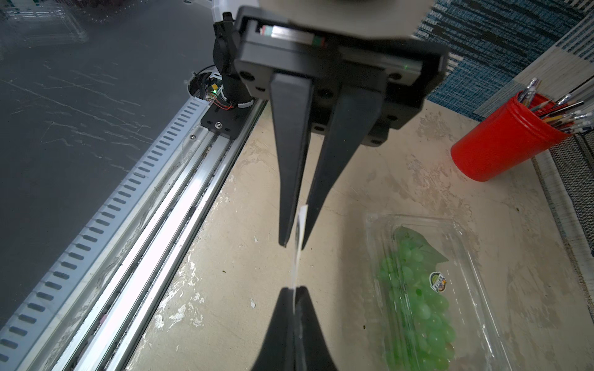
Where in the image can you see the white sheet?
(297,256)

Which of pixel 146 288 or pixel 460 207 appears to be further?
pixel 460 207

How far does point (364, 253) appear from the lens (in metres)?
0.349

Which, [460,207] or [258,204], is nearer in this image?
[258,204]

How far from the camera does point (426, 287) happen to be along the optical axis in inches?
11.58

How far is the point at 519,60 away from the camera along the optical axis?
20.29 inches

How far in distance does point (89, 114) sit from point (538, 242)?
0.903m

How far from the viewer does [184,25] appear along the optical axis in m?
0.518

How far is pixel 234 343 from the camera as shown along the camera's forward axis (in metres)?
0.261

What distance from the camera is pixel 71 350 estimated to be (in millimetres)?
229

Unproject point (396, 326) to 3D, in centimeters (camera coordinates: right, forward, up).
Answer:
(14.9, 30.1, -19.3)

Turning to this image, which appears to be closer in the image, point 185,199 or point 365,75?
point 365,75

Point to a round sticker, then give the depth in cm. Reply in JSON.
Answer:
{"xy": [437, 283], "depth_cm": 25.7}

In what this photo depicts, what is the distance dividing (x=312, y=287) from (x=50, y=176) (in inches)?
16.10

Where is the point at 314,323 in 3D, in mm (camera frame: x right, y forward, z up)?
(7, 72, -45)

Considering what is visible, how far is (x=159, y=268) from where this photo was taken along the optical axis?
285 millimetres

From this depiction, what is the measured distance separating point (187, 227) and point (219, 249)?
5.8 cm

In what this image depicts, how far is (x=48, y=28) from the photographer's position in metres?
0.417

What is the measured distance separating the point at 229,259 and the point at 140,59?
43.5 cm
